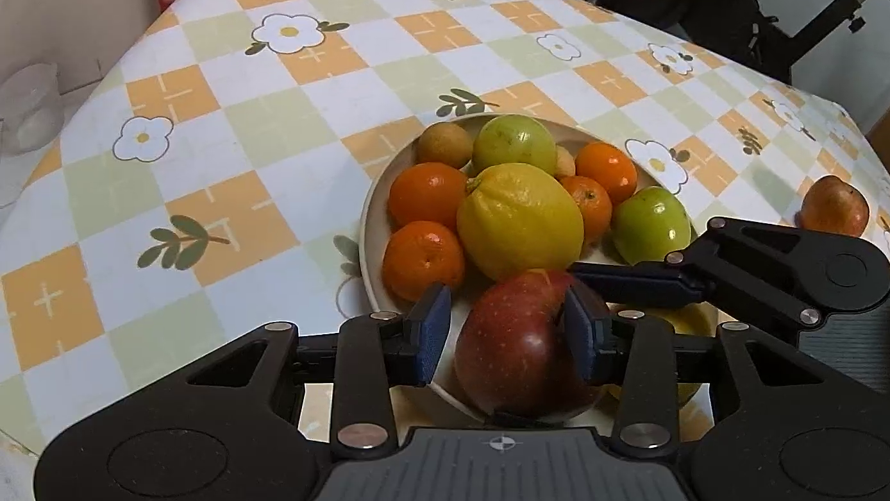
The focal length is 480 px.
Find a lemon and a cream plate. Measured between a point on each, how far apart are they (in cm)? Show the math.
Lemon: at (520, 220), depth ≈ 19.7 cm
Cream plate: at (369, 223), depth ≈ 21.3 cm
Offset across the image ≈ 6.8 cm
Depth offset = 21.3 - 19.7 = 1.6 cm
Distance = √(offset across the image² + depth offset²) = √(6.8² + 1.6²) = 7.0 cm
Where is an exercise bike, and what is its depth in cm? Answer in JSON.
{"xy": [729, 17], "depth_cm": 125.1}
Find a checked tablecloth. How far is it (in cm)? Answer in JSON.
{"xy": [270, 108], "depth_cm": 27.1}
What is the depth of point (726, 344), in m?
0.083
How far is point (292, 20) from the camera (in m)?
0.336
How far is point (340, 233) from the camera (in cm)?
23.3
